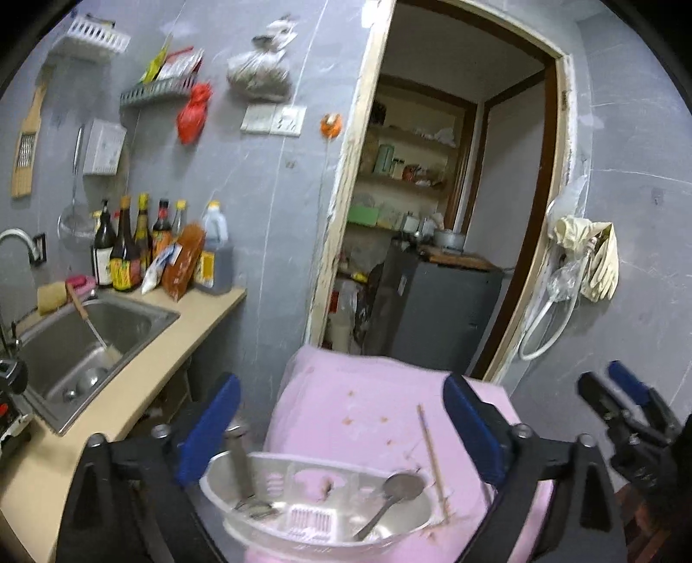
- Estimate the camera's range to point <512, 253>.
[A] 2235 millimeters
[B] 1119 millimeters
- B
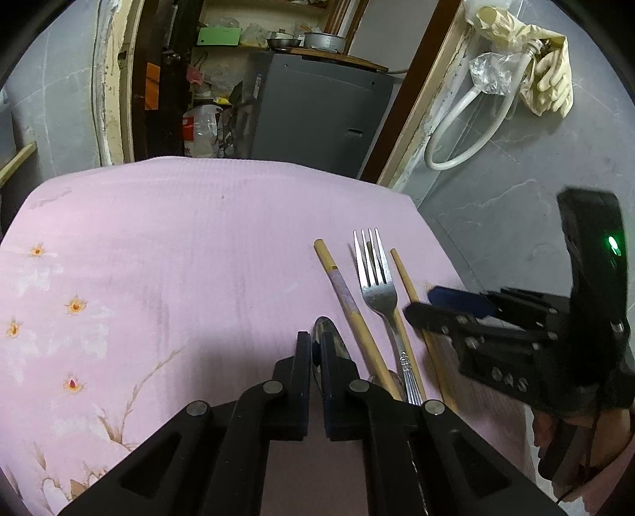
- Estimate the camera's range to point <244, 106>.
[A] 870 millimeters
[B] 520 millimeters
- A
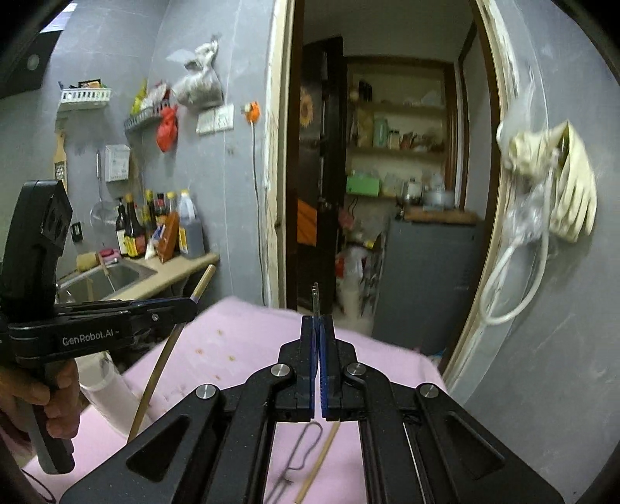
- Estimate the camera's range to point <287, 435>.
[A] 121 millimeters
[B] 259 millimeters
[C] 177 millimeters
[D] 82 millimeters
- B
